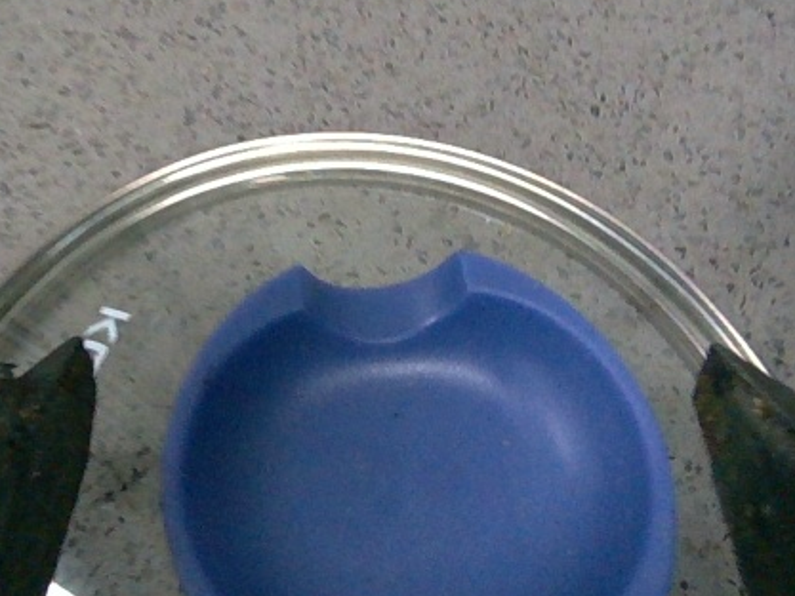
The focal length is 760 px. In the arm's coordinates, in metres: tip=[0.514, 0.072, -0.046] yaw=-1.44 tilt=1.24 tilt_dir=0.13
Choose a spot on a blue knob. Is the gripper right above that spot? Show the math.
Blue knob: at (414, 469)
Where the gripper would land: (394, 369)
Offset right in the picture ≈ 0.002 m
Offset up in the picture ≈ -0.011 m
Picture right, in the arm's axes = (cos(yaw), sin(yaw)) = (cos(-1.44), sin(-1.44)) = (0.130, -0.991)
Picture up, in the arm's axes = (-sin(yaw), cos(yaw)) = (0.991, 0.130)
Move = offset right · picture right + offset up · picture up = 0.002 · (0.130, -0.991) + (-0.011) · (0.991, 0.130) = (-0.011, -0.003) m
Target = tip + move = (0.514, 0.072) + (-0.011, -0.003) = (0.503, 0.069) m
Length of the move = √((-0.011)² + (-0.003)²) = 0.011 m
Lined up (within 0.02 m)? 0.011 < 0.02, so yes
